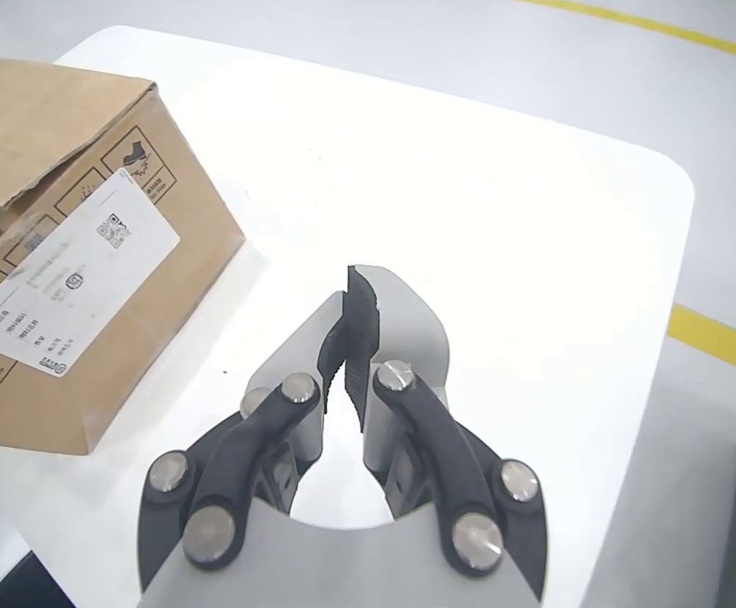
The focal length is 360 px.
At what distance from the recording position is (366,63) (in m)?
1.502

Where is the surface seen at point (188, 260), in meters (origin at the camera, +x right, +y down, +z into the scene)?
(-0.156, -0.036, 0.295)

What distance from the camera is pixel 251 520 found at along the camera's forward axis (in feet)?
0.200

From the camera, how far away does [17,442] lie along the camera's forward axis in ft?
0.706

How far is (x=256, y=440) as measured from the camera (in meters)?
0.074

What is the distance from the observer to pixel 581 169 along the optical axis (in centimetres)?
36.1

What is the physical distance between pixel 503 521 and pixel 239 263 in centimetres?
33.2

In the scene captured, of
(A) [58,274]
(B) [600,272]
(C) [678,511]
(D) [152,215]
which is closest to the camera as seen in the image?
(A) [58,274]

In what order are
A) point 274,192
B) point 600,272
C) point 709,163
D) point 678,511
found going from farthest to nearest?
point 709,163, point 678,511, point 274,192, point 600,272

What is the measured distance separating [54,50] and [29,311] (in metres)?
2.855

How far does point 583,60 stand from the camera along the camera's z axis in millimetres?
1408

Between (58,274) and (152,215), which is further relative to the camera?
(152,215)

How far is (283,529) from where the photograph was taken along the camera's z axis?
6.0 cm

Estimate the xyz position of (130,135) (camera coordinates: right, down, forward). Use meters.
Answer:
(-0.152, -0.107, 0.211)

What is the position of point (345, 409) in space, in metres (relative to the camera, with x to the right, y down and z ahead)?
(-0.020, 0.083, 0.279)

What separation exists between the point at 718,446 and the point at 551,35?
1658mm

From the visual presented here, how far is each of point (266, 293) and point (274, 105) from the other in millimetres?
282

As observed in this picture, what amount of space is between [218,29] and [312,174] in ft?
6.675

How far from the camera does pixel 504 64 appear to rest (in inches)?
56.18

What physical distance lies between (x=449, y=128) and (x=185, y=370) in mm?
375

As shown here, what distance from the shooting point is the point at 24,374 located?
20.5 centimetres

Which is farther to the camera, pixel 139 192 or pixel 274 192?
pixel 274 192

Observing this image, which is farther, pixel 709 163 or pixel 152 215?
pixel 709 163
